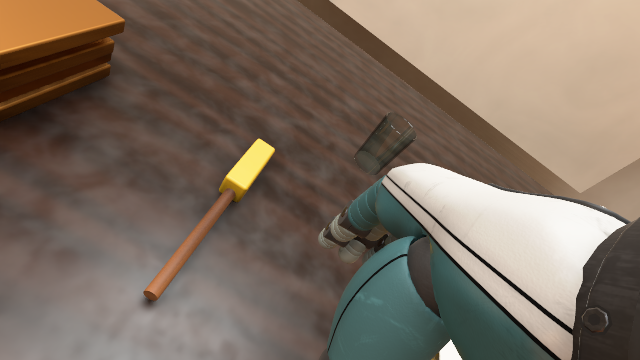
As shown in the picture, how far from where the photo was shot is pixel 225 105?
0.526 meters

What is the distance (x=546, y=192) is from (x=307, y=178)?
1.044 metres

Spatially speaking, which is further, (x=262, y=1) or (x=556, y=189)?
(x=556, y=189)

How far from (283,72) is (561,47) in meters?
0.923

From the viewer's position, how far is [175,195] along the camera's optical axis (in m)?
0.376

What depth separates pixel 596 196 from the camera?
5.572 ft

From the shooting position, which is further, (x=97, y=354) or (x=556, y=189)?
(x=556, y=189)

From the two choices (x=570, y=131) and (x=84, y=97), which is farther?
(x=570, y=131)

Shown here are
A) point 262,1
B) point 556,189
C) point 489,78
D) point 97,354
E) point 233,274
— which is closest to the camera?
point 97,354

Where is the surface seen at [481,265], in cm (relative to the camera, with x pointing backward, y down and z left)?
(-6.5, 1.7, -3.2)

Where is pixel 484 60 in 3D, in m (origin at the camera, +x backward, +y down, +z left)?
(-1.113, -0.403, -0.555)

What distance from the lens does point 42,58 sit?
33.2cm

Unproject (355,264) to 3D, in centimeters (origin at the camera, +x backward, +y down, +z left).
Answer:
(-45.7, 11.7, -4.9)

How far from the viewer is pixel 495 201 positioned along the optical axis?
7.5 centimetres

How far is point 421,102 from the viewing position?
105.9cm

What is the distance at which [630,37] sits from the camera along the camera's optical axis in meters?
0.981

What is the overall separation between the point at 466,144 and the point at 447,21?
0.410 m

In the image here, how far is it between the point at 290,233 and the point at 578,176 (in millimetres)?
1318

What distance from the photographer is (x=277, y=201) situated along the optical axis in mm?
454

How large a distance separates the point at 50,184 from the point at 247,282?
0.693 feet

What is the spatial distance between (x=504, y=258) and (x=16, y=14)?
0.428 metres

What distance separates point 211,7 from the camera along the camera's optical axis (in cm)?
70.9

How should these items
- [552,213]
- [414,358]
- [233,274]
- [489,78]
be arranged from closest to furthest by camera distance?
1. [552,213]
2. [414,358]
3. [233,274]
4. [489,78]
